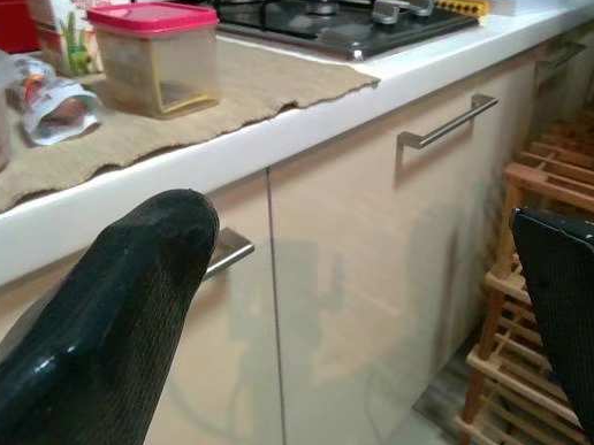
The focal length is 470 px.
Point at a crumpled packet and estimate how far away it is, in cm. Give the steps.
Pixel: (52, 101)
Edges: (22, 103), (95, 96)
Apparent size = sqrt((95 - 22)^2 + (103 - 96)^2) = 73 px
Actual size ≈ 4.3 cm
Distance = focal length * actual size / apparent size = 470 * 4.3 / 73 = 27.7 cm
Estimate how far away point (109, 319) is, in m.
0.059
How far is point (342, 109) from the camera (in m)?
0.389
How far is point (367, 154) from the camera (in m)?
0.474
